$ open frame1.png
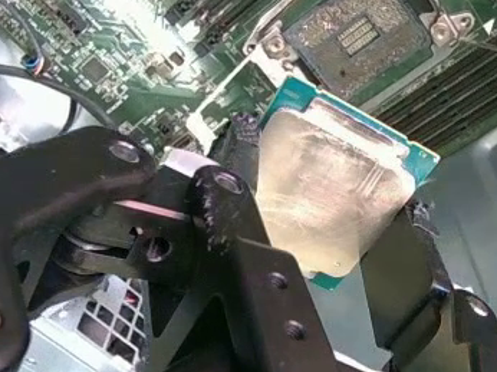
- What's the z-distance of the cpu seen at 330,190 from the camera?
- Approximately 15cm
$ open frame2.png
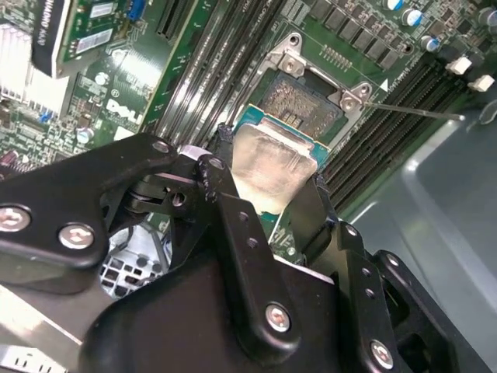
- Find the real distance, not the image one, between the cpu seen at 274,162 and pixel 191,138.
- Approximately 9cm
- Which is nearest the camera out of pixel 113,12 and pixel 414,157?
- Pixel 113,12
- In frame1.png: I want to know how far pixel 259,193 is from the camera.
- Approximately 15cm
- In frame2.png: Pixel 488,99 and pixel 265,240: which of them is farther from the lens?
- Pixel 488,99
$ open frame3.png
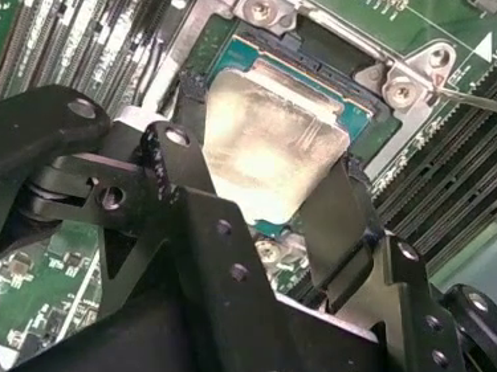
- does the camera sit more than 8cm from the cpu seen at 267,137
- Yes
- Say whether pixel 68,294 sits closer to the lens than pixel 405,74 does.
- No
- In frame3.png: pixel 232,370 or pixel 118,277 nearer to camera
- Pixel 232,370
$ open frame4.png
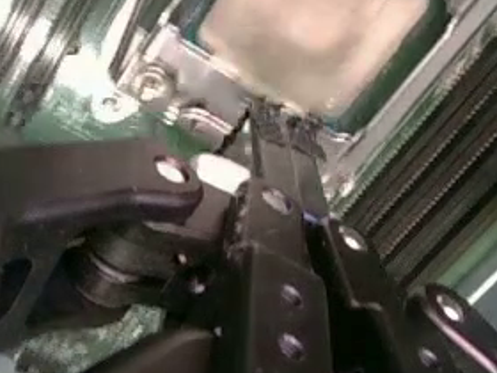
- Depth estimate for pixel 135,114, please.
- Approximately 18cm
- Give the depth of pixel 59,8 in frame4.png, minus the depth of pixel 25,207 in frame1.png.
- 8cm
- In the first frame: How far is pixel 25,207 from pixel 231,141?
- Approximately 6cm
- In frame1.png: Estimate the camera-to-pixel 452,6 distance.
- Approximately 28cm
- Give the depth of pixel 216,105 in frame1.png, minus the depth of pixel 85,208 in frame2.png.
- 25cm
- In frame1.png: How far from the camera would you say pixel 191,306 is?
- Approximately 10cm
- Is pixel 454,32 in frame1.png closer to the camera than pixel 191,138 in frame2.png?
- No
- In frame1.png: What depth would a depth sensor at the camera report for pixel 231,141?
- Approximately 14cm
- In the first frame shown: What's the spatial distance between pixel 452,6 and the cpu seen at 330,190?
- Approximately 18cm
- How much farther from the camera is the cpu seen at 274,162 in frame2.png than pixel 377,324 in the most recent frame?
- 5cm
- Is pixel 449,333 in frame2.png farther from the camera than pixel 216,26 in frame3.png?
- No
